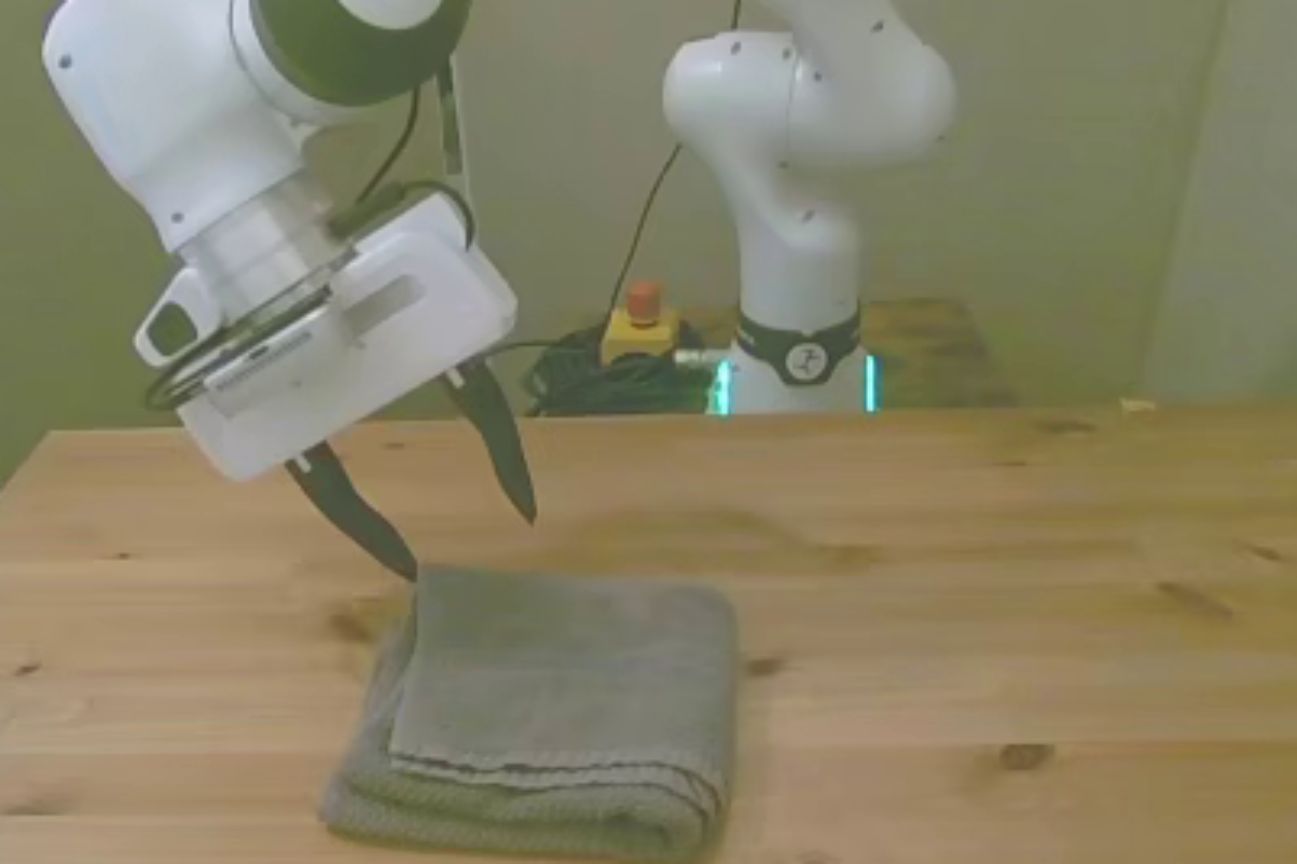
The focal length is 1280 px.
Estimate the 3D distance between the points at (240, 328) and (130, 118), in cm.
12.0
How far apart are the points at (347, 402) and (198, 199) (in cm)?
13.0
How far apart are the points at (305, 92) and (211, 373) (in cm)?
16.7
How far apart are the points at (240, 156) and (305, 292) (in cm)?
7.3
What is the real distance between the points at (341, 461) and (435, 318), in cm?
12.1
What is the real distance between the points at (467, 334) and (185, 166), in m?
0.159
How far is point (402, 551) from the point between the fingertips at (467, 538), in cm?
4.2
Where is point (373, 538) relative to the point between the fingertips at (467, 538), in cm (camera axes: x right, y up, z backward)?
-5.4, 0.0, 0.4
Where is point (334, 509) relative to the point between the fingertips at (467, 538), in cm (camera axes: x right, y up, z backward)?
-7.6, 1.7, 0.9
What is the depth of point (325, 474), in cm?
72.7
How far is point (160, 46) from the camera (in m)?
0.612
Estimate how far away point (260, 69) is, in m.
0.630
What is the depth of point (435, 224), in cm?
65.5
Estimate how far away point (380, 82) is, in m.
0.594
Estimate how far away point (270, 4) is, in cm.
57.4
